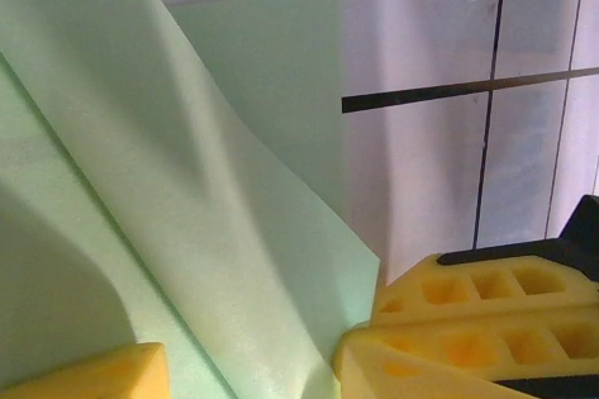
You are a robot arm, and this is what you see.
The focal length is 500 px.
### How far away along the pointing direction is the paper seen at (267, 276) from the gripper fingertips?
0.7 in forward.

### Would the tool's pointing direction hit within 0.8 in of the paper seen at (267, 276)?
Yes

